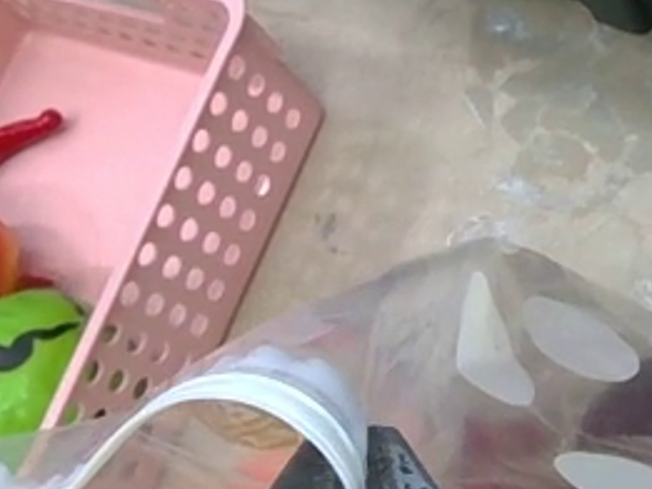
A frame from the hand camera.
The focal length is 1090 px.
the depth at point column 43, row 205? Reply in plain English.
The camera is 20.1 in from point column 43, row 205.
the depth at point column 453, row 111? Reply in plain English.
The camera is 17.0 in from point column 453, row 111.
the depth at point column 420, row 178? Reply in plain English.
The camera is 16.8 in from point column 420, row 178.
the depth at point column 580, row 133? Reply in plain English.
The camera is 15.8 in from point column 580, row 133.
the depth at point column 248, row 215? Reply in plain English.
The camera is 16.8 in from point column 248, row 215.
